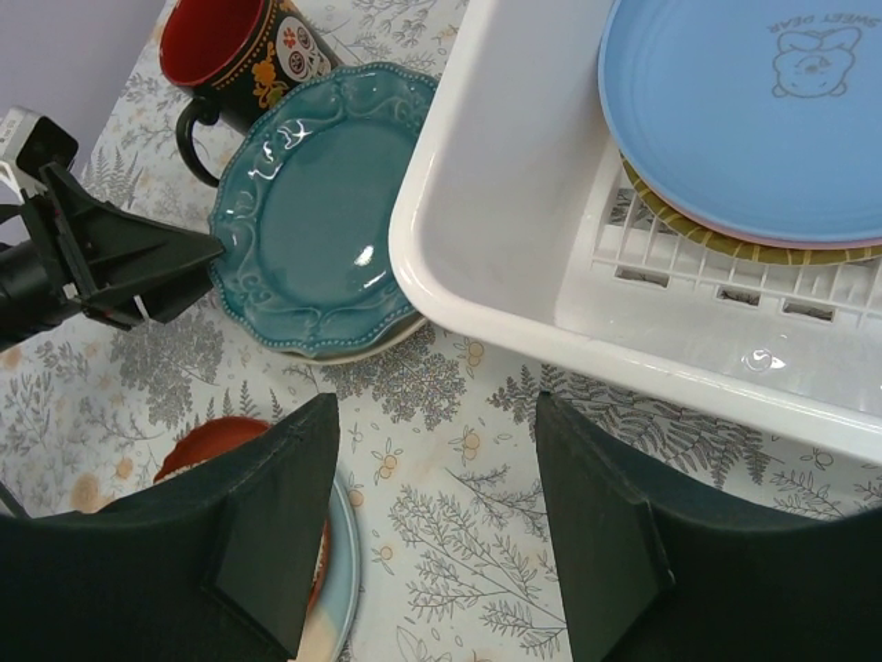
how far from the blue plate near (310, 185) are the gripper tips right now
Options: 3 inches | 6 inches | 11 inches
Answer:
11 inches
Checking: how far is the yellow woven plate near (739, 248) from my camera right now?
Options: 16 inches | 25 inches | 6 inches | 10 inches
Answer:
10 inches
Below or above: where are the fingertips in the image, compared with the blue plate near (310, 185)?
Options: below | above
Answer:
below
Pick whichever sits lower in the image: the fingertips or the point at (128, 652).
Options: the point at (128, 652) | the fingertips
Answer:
the point at (128, 652)
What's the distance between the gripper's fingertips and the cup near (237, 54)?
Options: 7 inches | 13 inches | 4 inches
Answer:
13 inches
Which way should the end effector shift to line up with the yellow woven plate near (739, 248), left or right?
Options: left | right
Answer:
right
